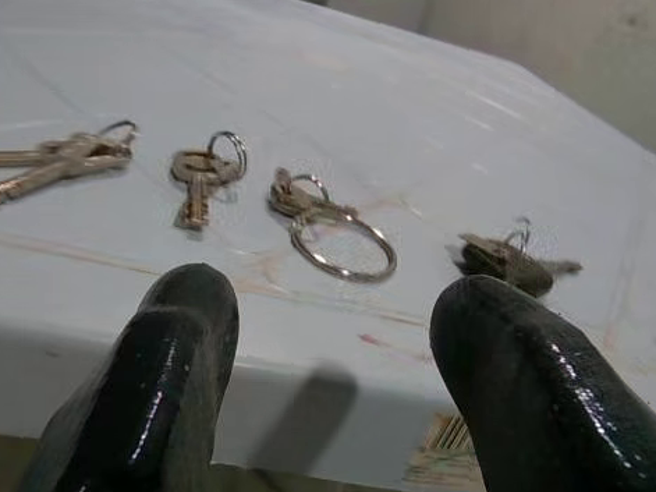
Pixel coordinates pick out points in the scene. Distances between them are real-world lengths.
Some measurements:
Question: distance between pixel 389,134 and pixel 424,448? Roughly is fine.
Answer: about 243mm

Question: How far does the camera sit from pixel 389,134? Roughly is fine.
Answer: about 376mm

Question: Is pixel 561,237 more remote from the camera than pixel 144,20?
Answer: no

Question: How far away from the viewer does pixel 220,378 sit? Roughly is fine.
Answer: about 95mm

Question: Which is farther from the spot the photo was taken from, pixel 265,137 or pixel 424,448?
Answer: pixel 265,137

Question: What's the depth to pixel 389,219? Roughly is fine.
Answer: about 258mm

